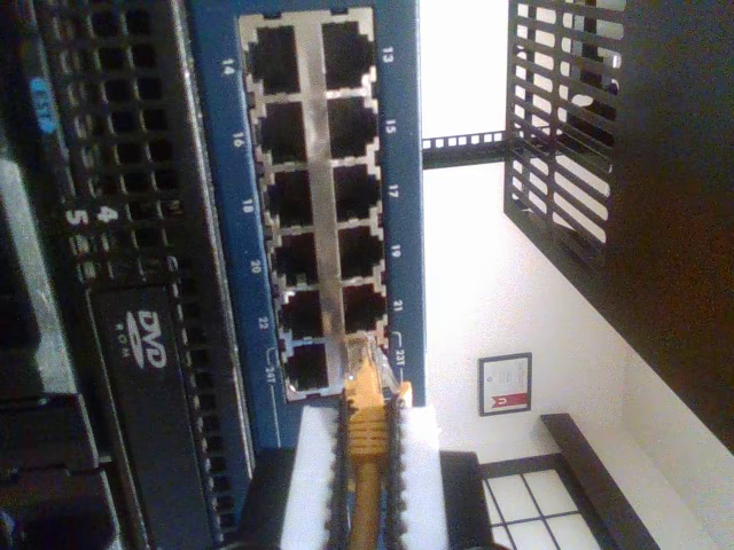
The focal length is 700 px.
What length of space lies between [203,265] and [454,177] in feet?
11.974

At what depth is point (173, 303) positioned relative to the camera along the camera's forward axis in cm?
14.1

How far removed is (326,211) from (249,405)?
0.167 ft

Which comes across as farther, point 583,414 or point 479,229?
point 583,414

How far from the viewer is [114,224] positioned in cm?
13.3

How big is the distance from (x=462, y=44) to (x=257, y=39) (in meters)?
2.702

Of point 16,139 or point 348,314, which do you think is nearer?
point 16,139

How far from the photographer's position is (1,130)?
0.393ft

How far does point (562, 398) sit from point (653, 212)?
4560 millimetres

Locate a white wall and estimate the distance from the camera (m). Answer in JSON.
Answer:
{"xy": [482, 264], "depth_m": 4.050}

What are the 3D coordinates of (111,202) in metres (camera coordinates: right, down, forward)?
(-0.049, -0.013, 0.131)

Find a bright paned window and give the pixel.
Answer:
[522,504]

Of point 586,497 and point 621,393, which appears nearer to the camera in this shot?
point 586,497

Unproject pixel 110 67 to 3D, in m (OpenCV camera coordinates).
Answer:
(-0.046, -0.036, 0.122)

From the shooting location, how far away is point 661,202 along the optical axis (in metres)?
0.348

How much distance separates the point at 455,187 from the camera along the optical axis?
3755 millimetres

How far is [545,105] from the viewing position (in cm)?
51.1

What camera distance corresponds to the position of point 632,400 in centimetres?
458.1

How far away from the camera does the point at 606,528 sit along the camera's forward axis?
403.6cm
